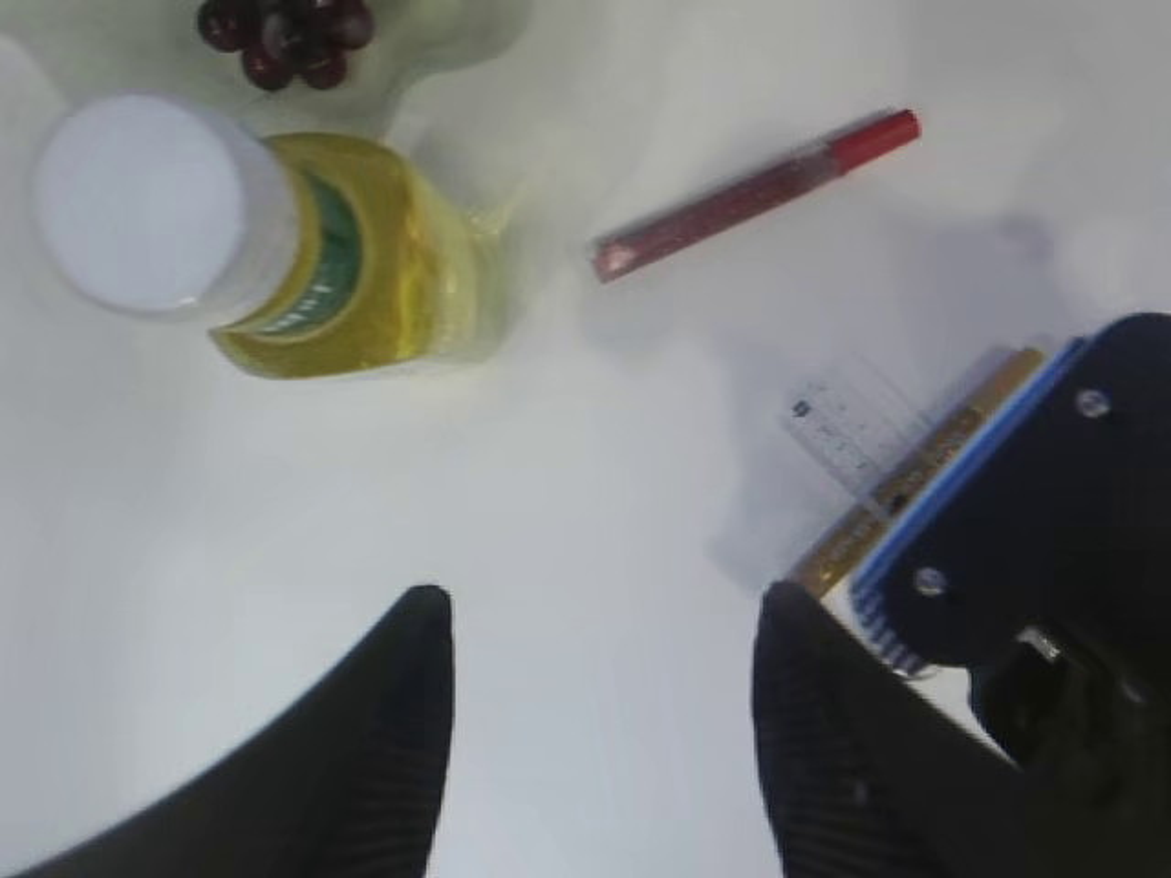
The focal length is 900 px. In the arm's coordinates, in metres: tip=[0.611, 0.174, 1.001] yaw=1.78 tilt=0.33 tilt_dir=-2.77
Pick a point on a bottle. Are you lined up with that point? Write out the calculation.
Bottle: pixel (306, 247)
Spot straight below the gripper: (626, 467)
Gap right in the picture ≈ -0.061 m
Gap up in the picture ≈ 0.061 m
Picture right, in the arm's axes = (cos(yaw), sin(yaw)) = (cos(1.78), sin(1.78)) = (-0.208, 0.978)
Picture up, in the arm's axes = (-sin(yaw), cos(yaw)) = (-0.978, -0.208)
Move = gap right × picture right + gap up × picture up = -0.061 × (-0.208, 0.978) + 0.061 × (-0.978, -0.208) = (-0.047, -0.072) m
Goal = tip + move = (0.611, 0.174) + (-0.047, -0.072) = (0.564, 0.102) m
Distance to move = √((-0.047)² + (-0.072)²) = 0.086 m
Lined up (within 0.02 m)? 0.086 ≥ 0.02, so no
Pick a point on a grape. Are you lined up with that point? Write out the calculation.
Grape: pixel (266, 72)
Spot straight below the gripper: (626, 467)
Gap right in the picture ≈ -0.132 m
Gap up in the picture ≈ 0.145 m
Picture right, in the arm's axes = (cos(yaw), sin(yaw)) = (cos(1.78), sin(1.78)) = (-0.208, 0.978)
Picture up, in the arm's axes = (-sin(yaw), cos(yaw)) = (-0.978, -0.208)
Move = gap right × picture right + gap up × picture up = -0.132 × (-0.208, 0.978) + 0.145 × (-0.978, -0.208) = (-0.114, -0.159) m
Goal = tip + move = (0.611, 0.174) + (-0.114, -0.159) = (0.497, 0.015) m
Distance to move = √((-0.114)² + (-0.159)²) = 0.196 m
Lined up (within 0.02 m)? 0.196 ≥ 0.02, so no
